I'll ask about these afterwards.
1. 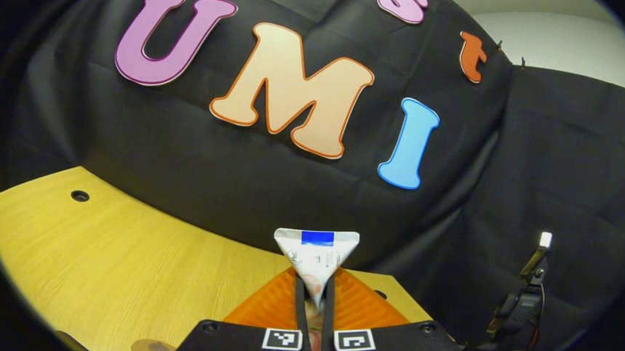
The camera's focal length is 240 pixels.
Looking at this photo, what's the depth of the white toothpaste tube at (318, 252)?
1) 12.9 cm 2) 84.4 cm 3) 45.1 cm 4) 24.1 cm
1) 12.9 cm
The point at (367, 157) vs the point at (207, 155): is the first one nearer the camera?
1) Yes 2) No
2) No
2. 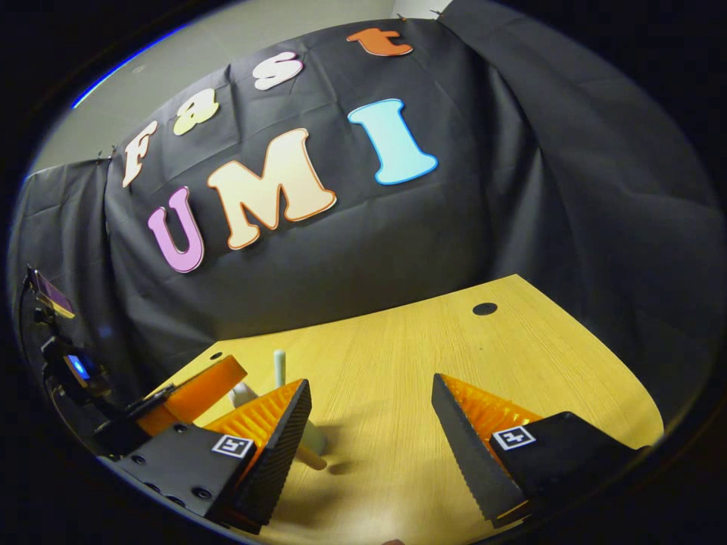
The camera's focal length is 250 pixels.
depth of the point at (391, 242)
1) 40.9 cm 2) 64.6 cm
2) 64.6 cm
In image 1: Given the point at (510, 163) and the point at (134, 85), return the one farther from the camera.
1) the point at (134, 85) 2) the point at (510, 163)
2) the point at (510, 163)
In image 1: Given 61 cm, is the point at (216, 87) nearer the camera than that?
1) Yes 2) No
1) Yes
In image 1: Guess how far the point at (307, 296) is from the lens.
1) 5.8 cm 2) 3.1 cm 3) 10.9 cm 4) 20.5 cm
3) 10.9 cm
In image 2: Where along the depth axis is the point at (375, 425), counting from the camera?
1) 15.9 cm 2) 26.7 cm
2) 26.7 cm
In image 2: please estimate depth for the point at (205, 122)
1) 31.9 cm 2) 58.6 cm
2) 58.6 cm
